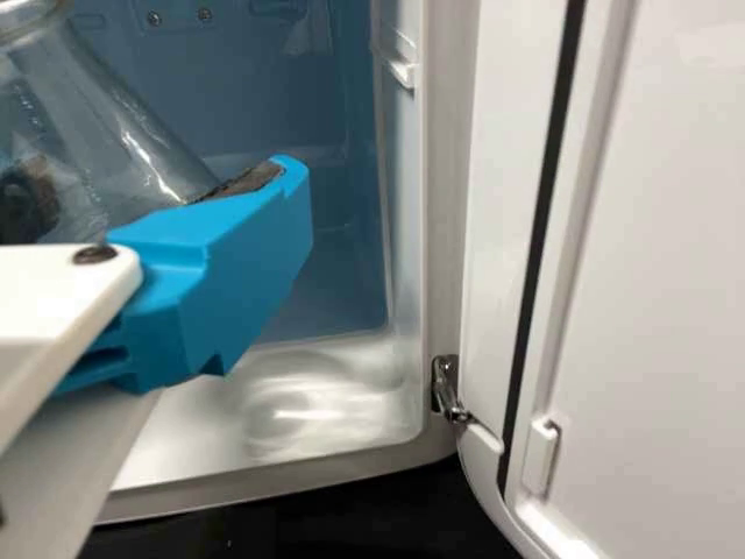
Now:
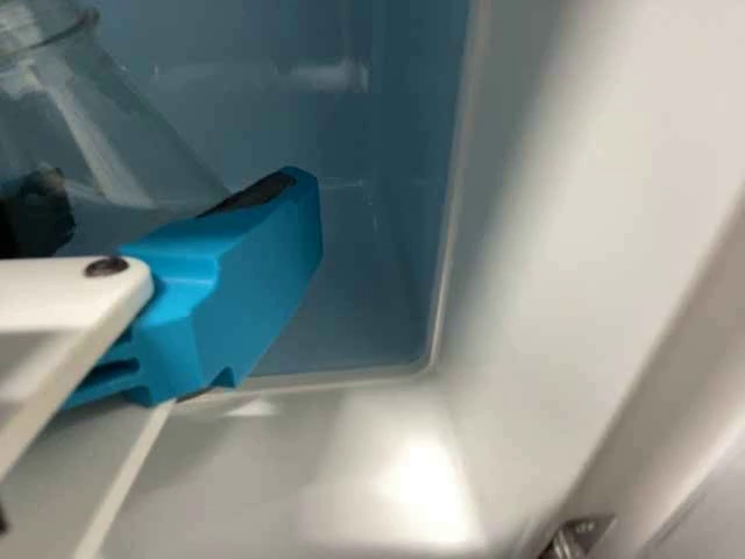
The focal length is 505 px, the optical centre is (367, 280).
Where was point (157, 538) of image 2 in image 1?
[233, 422]
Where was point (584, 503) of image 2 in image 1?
[439, 346]
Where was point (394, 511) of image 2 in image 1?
[368, 403]
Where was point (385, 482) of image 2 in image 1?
[363, 389]
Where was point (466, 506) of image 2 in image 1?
[407, 391]
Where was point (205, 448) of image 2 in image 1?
[257, 381]
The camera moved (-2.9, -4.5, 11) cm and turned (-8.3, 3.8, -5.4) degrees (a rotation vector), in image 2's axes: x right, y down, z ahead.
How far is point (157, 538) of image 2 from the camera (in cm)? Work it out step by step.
Same point in image 1: (233, 422)
Lens distortion: small
Without the rotation = (233, 422) rotated by (8.3, -3.8, 5.4) degrees = (191, 333)
Shift in y = 333 − 538 = -205 px
Pixels from centre = 333 − 280 = 53 px
Depth = (focal length × move down − pixels from centre × move ahead) ÷ shift = (505 × (-4.5) − 53 × 11) ÷ (-205) = (-2272.5 − 583) ÷ (-205) = -2855.5 ÷ (-205) = 13.9 cm
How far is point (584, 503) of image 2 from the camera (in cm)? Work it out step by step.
Same point in image 1: (439, 346)
Lens distortion: small
Without the rotation = (439, 346) rotated by (8.3, -3.8, 5.4) degrees = (402, 277)
Shift in y = 277 − 503 = -226 px
Pixels from centre = 277 − 280 = -3 px
Depth = (focal length × move down − pixels from centre × move ahead) ÷ shift = (505 × (-4.5) − (-3) × 11) ÷ (-226) = (-2272.5 − (-33)) ÷ (-226) = -2239.5 ÷ (-226) = 9.9 cm
